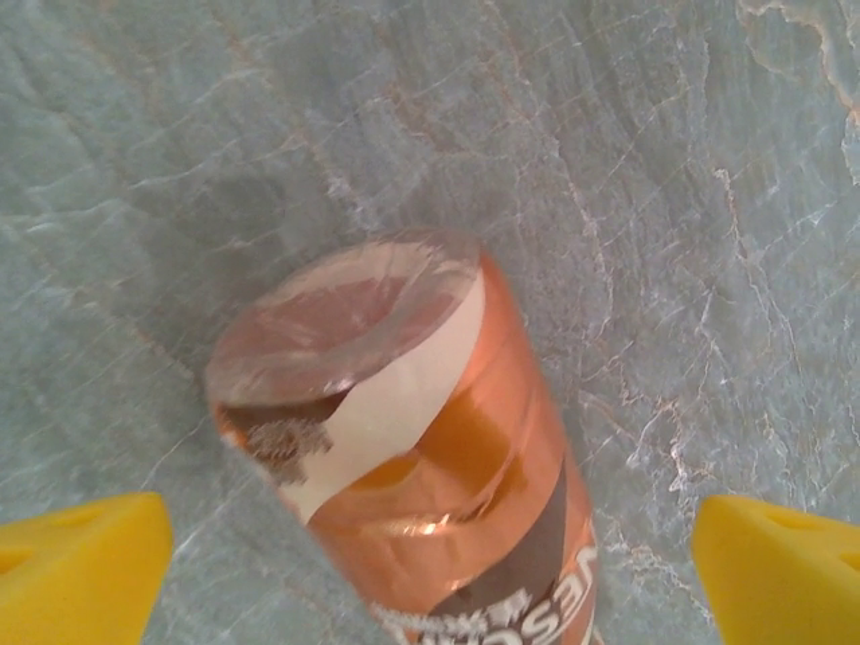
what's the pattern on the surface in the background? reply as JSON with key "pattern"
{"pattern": "marble-like veins"}
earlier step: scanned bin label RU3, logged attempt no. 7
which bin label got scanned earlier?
RU3
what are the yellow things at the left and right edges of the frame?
They look like the fingers of the gripper.
What's the fingertip-to-target distance if the target is the brown bottle at (x=405, y=445)?
25 millimetres.
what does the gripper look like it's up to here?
It seems to be lining up to grasp the item between its open fingers.
